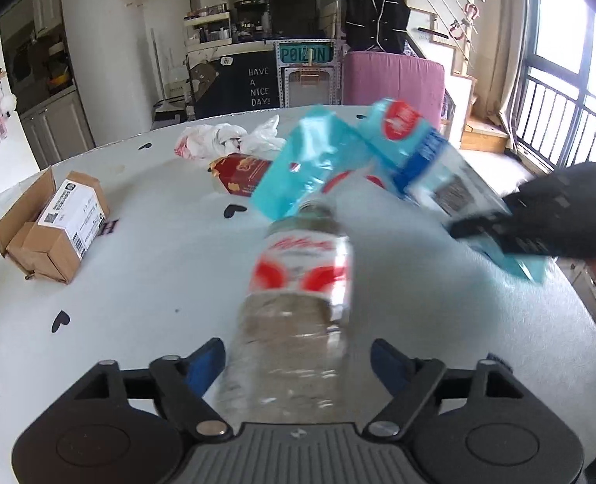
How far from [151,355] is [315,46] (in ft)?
6.436

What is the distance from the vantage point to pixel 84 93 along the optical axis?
4.728 ft

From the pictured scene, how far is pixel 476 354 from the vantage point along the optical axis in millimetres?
163

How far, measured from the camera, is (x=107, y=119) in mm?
1621

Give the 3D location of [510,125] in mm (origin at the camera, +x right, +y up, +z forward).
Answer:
(2027, 1197, 2097)

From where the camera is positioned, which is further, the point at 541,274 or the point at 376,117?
the point at 376,117

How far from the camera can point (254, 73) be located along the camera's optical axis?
172.5 centimetres

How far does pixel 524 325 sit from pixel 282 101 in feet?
6.448

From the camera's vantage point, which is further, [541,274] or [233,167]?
[233,167]

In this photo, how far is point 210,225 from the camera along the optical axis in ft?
0.922

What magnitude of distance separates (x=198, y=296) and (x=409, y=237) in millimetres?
189

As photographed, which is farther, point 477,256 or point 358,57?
point 358,57

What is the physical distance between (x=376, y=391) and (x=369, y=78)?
1.869 metres

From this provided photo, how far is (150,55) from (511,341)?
2.498 metres

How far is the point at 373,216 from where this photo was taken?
0.278 meters

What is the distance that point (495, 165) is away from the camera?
2.022 meters

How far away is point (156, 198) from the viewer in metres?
0.331

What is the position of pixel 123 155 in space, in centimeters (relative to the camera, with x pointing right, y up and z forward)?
(-32.0, 16.9, 45.7)

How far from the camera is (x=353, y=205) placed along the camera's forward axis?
29.3 cm

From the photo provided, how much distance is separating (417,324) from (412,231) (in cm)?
10.3

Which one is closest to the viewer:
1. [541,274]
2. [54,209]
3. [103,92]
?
[541,274]

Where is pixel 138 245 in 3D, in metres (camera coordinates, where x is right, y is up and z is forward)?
(-0.161, 0.000, 0.265)

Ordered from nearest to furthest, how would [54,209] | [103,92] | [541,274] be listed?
[541,274] → [54,209] → [103,92]
